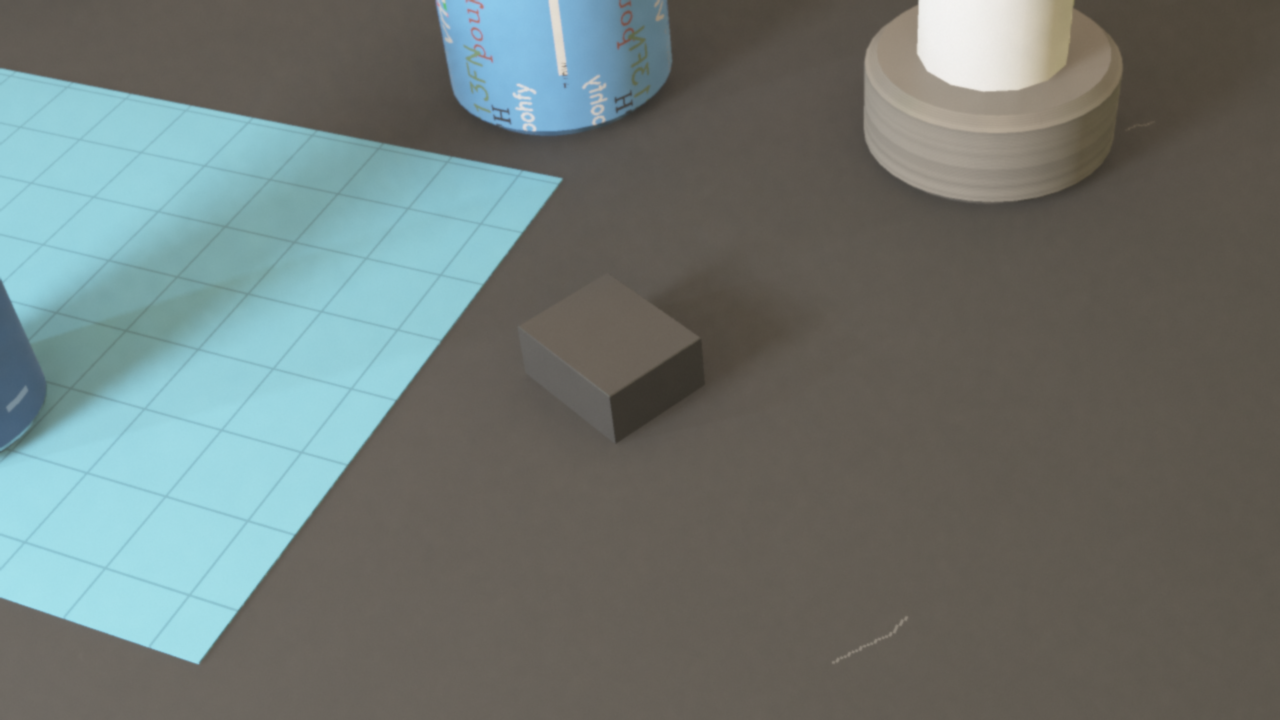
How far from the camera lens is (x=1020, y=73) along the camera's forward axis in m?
0.523

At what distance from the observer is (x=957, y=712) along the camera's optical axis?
0.397m

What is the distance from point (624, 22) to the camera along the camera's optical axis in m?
0.565

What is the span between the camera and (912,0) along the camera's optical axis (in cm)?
63.9

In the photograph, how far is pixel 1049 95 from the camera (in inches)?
20.61

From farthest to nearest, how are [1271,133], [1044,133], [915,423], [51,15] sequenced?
[51,15]
[1271,133]
[1044,133]
[915,423]

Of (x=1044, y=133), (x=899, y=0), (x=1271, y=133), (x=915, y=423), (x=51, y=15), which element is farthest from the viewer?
(x=51, y=15)

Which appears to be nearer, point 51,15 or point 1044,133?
point 1044,133

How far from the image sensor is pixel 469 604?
43.4 centimetres

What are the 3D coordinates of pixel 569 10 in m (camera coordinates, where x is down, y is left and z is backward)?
(-0.117, 0.024, -0.552)

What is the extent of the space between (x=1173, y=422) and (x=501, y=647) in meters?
0.198

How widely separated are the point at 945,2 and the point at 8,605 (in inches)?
12.98

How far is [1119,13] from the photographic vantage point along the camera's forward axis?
2.035 ft

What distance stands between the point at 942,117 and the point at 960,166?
18 mm

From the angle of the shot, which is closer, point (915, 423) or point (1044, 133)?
point (915, 423)

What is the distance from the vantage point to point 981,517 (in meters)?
0.442

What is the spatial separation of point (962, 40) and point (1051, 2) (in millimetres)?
29

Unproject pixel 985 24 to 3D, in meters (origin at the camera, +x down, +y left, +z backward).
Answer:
(-0.105, -0.108, -0.512)

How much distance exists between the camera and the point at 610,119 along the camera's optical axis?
585 millimetres

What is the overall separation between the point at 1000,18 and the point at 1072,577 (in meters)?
0.184

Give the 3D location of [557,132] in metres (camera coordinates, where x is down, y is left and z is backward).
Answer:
(-0.081, 0.029, -0.586)
